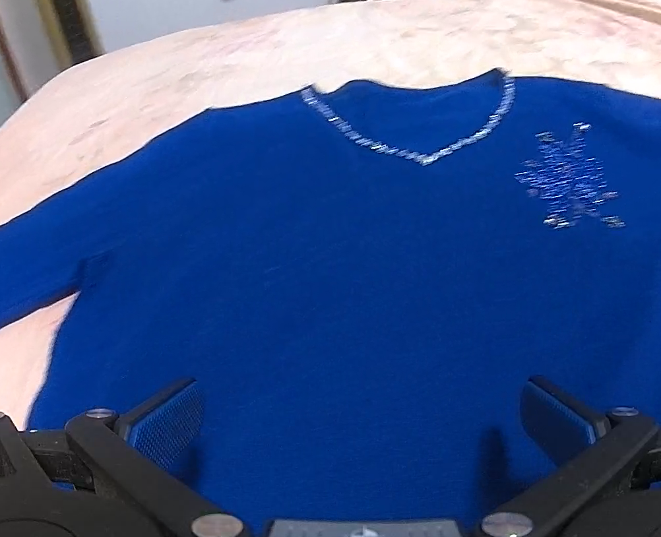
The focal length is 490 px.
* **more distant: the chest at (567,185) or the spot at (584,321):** chest at (567,185)
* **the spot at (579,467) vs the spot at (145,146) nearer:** spot at (579,467)
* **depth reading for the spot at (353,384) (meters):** 0.21
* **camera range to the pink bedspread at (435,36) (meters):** 0.51
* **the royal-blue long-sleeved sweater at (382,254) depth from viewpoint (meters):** 0.26
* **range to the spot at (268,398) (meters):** 0.21
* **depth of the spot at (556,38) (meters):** 0.47
